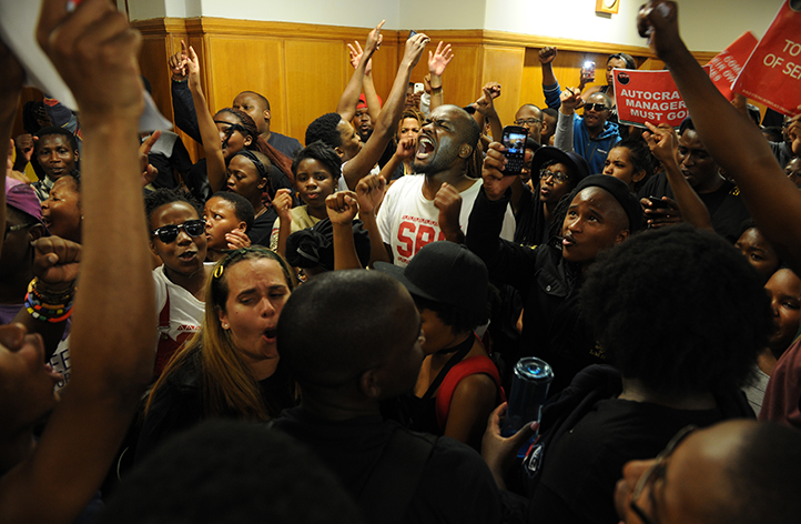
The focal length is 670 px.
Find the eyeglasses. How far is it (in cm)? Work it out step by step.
Location: (174, 230)
Edge pixels: (151, 235), (205, 225)
Size in pixels = sqrt((205 - 151)^2 + (235 - 225)^2) = 55 px
True size: about 13.7 cm
Distance = focal length * true size / size in pixels = 670 * 13.7 / 55 = 166.9 cm
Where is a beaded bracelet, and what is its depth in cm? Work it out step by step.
Location: (49, 304)
Edge pixels: (26, 299), (71, 310)
Size in pixels = sqrt((71 - 26)^2 + (310 - 299)^2) = 46 px
True size: about 7.7 cm
Distance = focal length * true size / size in pixels = 670 * 7.7 / 46 = 112.2 cm
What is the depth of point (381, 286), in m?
0.955
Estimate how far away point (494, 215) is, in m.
1.537
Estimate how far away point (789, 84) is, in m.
1.492
